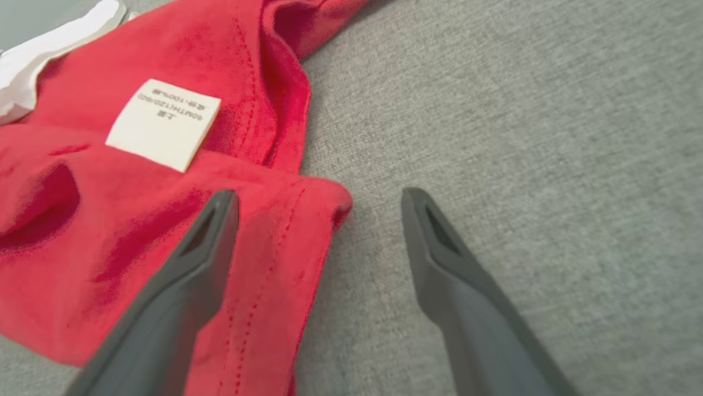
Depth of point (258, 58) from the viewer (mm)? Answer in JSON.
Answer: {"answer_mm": 132}
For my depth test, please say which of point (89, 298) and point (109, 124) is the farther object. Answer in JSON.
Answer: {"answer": "point (109, 124)"}
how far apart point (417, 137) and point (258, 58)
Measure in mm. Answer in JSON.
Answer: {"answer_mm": 59}
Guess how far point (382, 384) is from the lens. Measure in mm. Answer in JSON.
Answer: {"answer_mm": 102}
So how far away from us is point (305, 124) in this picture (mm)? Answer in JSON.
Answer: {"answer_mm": 134}
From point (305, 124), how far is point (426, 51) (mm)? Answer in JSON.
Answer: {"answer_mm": 45}
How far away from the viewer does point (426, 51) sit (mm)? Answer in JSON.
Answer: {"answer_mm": 130}
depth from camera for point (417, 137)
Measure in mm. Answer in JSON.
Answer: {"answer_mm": 120}
